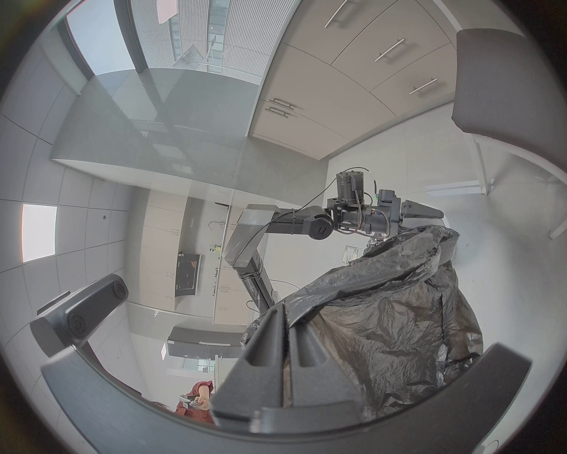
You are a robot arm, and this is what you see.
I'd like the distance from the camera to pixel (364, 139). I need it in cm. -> Approximately 93.2 centimeters.
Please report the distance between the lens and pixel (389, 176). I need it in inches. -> Pixel (389, 176) sits about 29.0 inches away.
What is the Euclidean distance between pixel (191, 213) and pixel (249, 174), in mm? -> The distance is about 2148 millimeters.
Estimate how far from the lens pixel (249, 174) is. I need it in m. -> The depth is 1.111 meters.
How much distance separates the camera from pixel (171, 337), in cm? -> Approximately 208.2 centimeters.
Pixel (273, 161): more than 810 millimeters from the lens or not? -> yep
